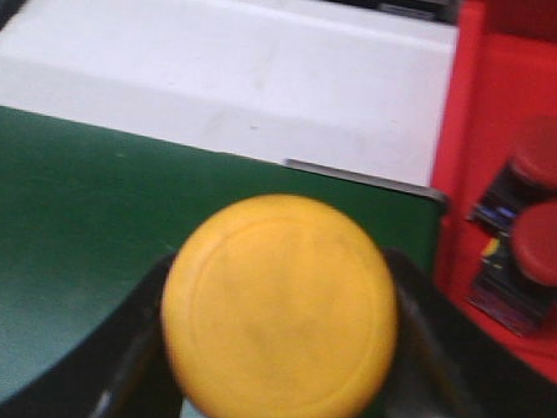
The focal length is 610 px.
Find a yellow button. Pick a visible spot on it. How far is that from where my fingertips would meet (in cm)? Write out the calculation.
Where the fingertips would meet: at (291, 300), depth ≈ 11.7 cm
Yellow button: at (281, 308), depth ≈ 8.8 cm
Ahead = object depth − fingertip depth = 8.8 − 11.7 = -2.9 cm
Right of the fingertips ≈ -0.2 cm
Down from the fingertips ≈ -0.7 cm
Distance = √(ahead² + right² + down²) = √((-2.9)² + (-0.2)² + (-0.7)²) = 3.0 cm
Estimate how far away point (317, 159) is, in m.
0.37
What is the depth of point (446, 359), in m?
0.08
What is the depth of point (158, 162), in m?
0.29
